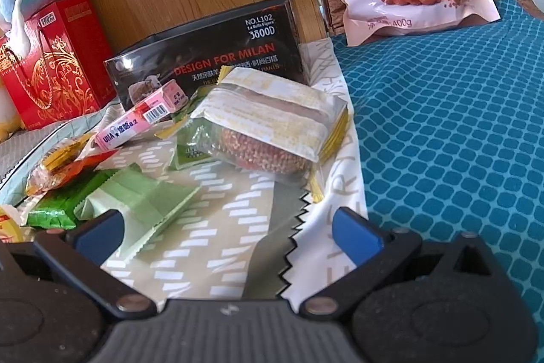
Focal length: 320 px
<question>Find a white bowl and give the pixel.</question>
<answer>not in frame</answer>
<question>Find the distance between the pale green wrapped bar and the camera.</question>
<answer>about 18.2 centimetres</answer>
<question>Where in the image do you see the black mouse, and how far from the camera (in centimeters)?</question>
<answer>no black mouse in this image</answer>
